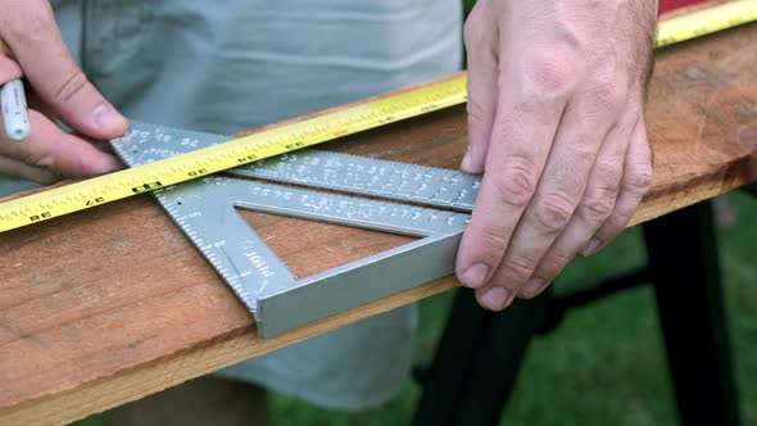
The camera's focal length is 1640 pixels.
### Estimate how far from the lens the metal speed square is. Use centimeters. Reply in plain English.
Somewhere near 80.6 cm.

